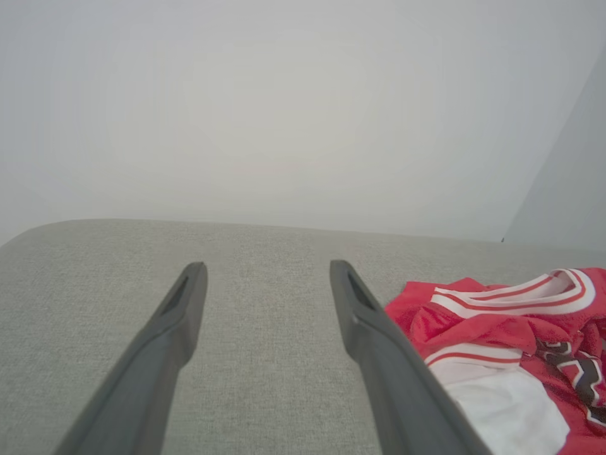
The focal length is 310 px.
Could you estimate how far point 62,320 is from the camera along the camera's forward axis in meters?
0.25

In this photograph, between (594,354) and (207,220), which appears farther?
(207,220)

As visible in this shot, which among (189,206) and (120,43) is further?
(189,206)

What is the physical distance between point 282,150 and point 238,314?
0.38 metres

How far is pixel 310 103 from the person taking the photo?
0.56 m

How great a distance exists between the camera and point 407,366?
2.61 inches

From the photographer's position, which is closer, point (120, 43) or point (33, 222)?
point (120, 43)

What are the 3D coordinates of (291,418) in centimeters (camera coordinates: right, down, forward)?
(-0.8, 13.5, 21.1)

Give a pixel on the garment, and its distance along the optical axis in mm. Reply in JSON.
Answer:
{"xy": [552, 354], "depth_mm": 260}

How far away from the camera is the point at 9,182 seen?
519mm

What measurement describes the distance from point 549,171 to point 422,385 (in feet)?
3.02

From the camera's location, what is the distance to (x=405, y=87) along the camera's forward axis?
58.3 cm

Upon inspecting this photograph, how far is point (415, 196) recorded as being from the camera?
693 millimetres

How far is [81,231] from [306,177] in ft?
1.31

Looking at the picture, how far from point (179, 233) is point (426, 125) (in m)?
0.50

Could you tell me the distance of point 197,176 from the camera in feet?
1.90

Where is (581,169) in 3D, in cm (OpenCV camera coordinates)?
(67.2, -14.0, 78.4)

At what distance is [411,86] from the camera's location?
23.02 inches
